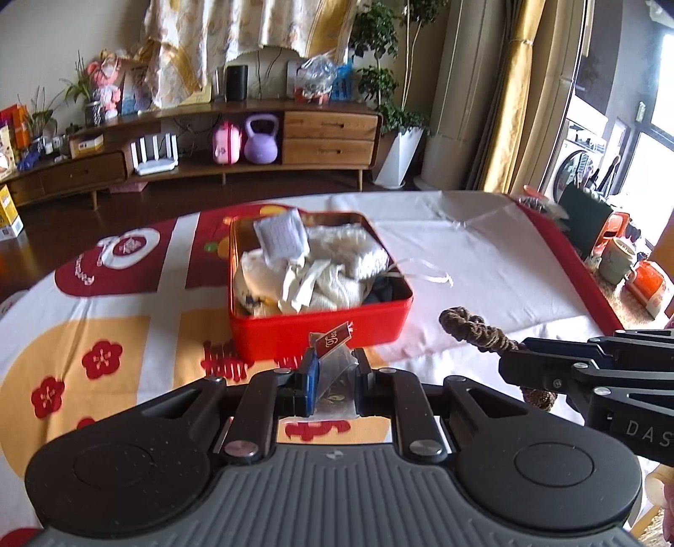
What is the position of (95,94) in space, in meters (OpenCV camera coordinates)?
(-1.283, -1.004, 1.109)

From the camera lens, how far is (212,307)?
0.343 metres

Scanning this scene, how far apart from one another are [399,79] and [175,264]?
5.493ft

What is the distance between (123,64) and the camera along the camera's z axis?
3.642 ft

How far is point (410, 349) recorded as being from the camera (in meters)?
0.327

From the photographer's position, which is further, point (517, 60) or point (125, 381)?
point (517, 60)

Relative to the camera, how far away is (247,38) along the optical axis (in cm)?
120.5

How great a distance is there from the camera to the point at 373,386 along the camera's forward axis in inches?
3.61

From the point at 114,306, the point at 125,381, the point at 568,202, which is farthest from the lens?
the point at 568,202

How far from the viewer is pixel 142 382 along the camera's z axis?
0.255 m

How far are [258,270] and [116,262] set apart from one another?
24.0 cm

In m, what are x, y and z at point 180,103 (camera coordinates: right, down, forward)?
(-0.808, -0.941, 1.341)

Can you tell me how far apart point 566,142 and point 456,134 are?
750 millimetres

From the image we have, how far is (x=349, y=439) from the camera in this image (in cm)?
24.5

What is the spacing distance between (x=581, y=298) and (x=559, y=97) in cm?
150.0

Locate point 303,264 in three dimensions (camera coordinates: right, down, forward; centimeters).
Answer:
(-3.0, -1.6, 32.9)

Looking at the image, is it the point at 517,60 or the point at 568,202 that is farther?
the point at 517,60

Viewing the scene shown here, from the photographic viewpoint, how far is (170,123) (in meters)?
1.403

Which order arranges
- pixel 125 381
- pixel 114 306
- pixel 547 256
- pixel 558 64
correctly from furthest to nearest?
pixel 558 64
pixel 547 256
pixel 114 306
pixel 125 381

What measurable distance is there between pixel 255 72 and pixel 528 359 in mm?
1856

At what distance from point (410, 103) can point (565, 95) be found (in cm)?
92.6

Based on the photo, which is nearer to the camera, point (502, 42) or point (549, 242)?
point (549, 242)

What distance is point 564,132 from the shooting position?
1.288 meters
